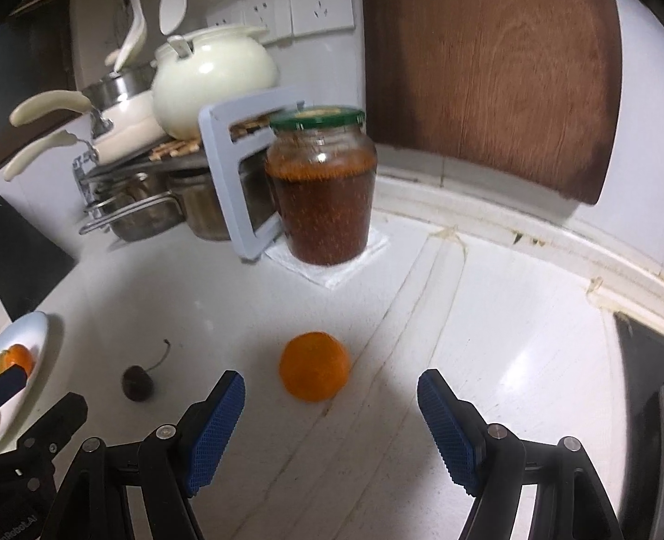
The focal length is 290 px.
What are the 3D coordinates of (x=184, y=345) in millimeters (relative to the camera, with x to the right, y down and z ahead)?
(-131, 64, 223)

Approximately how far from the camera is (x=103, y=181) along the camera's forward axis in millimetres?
325

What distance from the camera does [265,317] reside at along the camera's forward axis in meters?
0.243

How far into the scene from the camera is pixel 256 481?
0.444ft

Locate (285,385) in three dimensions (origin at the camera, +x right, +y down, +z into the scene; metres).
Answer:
(-0.030, 0.075, 0.174)

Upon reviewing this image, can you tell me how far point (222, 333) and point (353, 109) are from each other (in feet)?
0.750

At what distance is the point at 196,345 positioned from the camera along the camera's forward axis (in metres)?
0.222

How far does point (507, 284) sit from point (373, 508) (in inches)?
9.43

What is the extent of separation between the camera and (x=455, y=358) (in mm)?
196

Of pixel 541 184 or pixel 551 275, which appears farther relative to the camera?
pixel 551 275

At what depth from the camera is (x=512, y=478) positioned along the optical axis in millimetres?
46

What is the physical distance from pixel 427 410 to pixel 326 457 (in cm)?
9.2

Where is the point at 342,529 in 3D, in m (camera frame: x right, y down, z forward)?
(0.006, 0.144, 0.111)

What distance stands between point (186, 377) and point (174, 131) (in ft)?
0.883

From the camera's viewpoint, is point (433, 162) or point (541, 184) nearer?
point (541, 184)

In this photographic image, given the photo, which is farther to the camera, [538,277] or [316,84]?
[316,84]

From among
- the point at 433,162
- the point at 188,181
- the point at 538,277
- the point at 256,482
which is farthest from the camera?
the point at 433,162

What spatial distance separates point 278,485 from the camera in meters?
0.134

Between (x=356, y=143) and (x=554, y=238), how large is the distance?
0.828 feet

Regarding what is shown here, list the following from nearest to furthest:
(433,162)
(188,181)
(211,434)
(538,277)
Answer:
(211,434) < (538,277) < (188,181) < (433,162)

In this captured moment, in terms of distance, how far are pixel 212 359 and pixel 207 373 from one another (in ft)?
0.044

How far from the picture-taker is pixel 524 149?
0.710 feet

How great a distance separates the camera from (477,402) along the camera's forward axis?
0.166 meters
